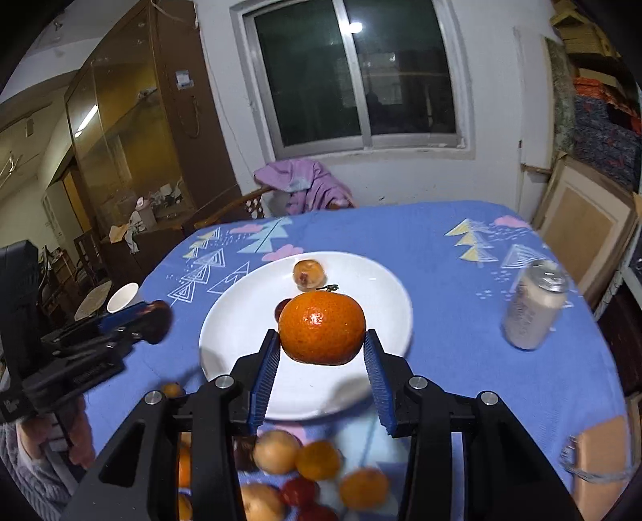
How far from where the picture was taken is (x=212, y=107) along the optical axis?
107.9cm

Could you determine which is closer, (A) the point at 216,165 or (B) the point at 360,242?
(B) the point at 360,242

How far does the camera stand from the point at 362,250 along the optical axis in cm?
41.9

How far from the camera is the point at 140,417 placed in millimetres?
52

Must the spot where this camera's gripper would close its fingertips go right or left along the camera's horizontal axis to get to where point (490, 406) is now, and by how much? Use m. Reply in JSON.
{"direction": "right", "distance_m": 0.055}

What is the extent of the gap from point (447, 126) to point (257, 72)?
112.4cm

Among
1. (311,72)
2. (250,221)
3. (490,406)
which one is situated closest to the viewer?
(490,406)

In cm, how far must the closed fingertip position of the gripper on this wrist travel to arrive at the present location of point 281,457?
12.0

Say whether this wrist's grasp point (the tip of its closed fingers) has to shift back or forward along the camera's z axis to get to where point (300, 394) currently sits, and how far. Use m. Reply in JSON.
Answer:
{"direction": "forward", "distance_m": 0.098}

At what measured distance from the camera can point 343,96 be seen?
3.611ft

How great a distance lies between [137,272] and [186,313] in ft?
4.245

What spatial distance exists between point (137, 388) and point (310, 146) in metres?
1.421

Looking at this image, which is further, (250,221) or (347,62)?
(347,62)

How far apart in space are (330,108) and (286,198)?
0.594m

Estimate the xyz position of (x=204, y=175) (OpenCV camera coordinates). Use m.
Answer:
(-0.626, -0.520, 1.132)

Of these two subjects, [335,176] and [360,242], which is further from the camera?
[335,176]

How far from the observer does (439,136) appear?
108.8cm

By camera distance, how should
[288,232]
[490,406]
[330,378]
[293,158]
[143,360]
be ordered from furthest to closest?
[293,158] → [288,232] → [143,360] → [330,378] → [490,406]

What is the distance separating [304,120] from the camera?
124.5 cm

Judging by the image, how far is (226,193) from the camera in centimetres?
129.4

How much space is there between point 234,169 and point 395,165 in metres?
0.946

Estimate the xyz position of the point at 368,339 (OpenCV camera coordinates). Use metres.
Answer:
(0.022, 0.031, 0.113)

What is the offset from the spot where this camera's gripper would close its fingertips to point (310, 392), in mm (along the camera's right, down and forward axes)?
(-13, 83, 98)

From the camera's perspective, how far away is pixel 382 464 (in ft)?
0.532

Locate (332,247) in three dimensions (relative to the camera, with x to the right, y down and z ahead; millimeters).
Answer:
(18, -47, 440)

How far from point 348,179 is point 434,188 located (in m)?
0.476

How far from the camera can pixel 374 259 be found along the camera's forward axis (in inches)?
15.48
